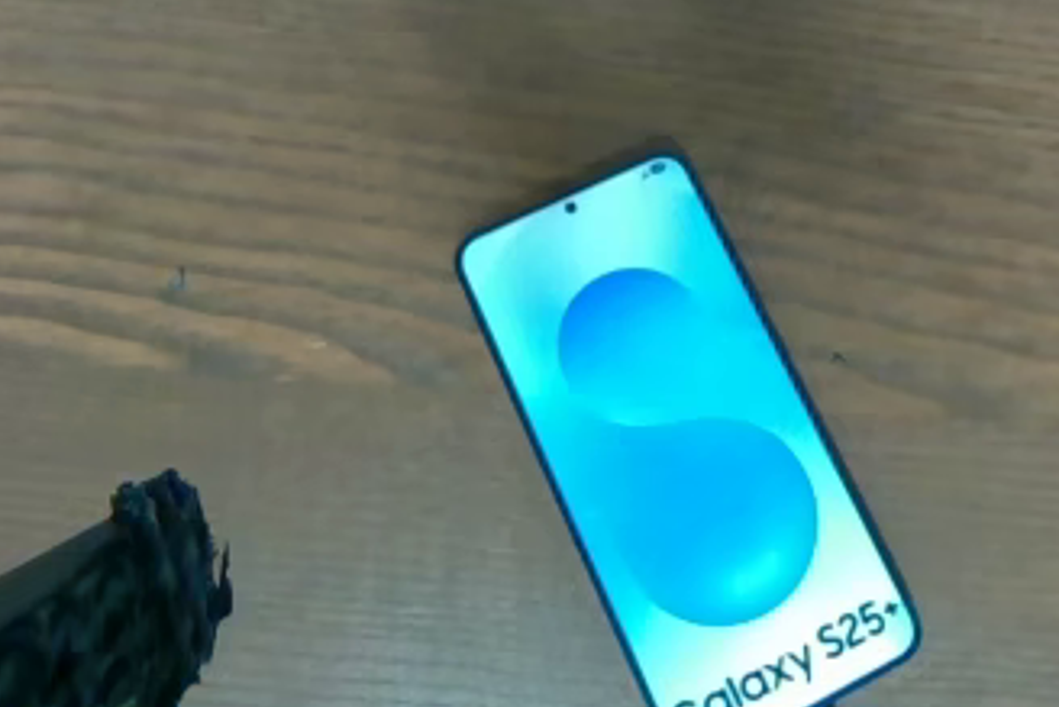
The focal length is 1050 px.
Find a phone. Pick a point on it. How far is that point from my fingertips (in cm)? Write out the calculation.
Where the fingertips would meet: at (670, 572), depth ≈ 9.5 cm
Phone: at (753, 598), depth ≈ 28.2 cm
Ahead = object depth − fingertip depth = 28.2 − 9.5 = 18.7 cm
Right of the fingertips ≈ 2.1 cm
Down from the fingertips ≈ 7.3 cm
Straight-line distance = √(ahead² + right² + down²) = √(18.7² + 2.1² + 7.3²) = 20.2 cm
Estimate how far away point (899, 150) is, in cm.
33.2
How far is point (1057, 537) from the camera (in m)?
0.301
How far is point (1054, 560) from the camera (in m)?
0.299
